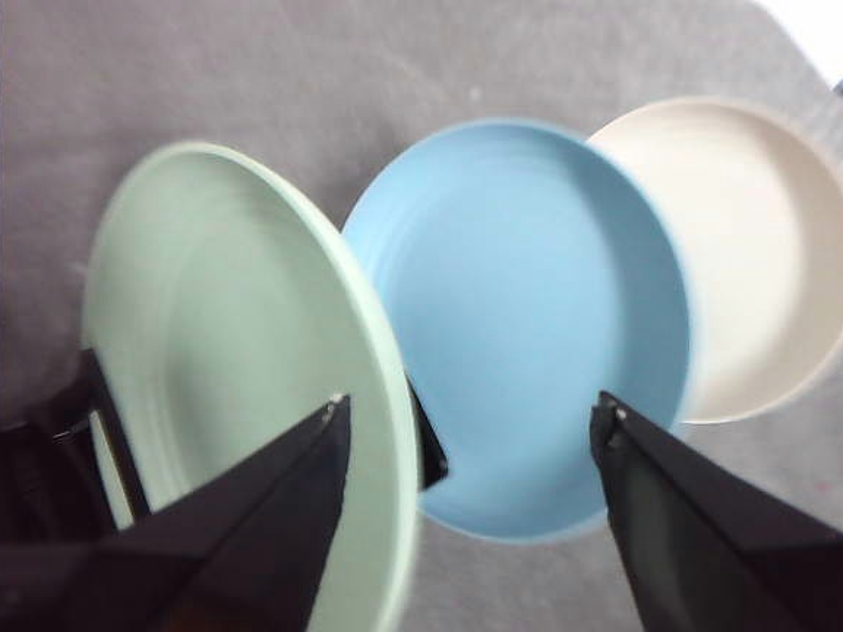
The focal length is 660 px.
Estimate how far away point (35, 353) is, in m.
0.327
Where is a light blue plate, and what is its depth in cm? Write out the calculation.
Location: (523, 269)
Edges: (475, 123), (590, 522)
Size in pixels = √((590 - 475)² + (522 - 123)²) = 415 px
True size ≈ 19.0 cm
Depth = focal length × true size / size in pixels = 660 × 19.0 / 415 = 30.2 cm
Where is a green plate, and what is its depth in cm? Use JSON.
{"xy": [233, 310], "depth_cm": 26.4}
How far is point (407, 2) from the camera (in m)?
0.583
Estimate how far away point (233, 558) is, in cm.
8.1
